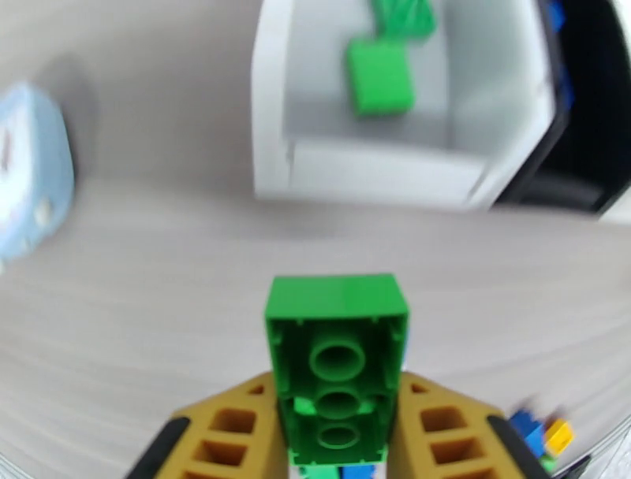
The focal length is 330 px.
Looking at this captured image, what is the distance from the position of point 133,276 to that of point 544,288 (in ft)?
0.94

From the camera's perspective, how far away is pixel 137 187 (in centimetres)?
15.8

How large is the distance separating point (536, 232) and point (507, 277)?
0.04m

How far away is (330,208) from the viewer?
0.18 metres

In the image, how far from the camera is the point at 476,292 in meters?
0.20

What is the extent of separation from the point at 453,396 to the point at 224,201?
0.468 feet

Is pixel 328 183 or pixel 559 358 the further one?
pixel 559 358

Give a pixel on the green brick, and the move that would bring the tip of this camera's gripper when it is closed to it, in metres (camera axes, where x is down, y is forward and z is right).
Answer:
(338,369), offset (-0.014, -0.016, 0.000)

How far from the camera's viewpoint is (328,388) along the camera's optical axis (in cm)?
7.4

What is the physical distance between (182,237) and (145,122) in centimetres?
6.9

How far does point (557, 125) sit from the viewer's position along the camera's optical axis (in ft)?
0.37

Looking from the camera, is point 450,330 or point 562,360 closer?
point 450,330

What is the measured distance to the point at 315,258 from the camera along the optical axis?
7.08 inches

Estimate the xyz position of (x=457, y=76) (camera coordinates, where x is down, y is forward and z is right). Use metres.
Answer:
(-0.092, 0.172, 0.076)

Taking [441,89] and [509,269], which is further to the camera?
[509,269]

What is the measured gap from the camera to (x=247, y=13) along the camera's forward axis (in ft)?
0.52

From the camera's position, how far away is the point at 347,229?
0.18 metres

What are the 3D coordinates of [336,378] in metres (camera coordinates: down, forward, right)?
(0.035, 0.072, 0.001)
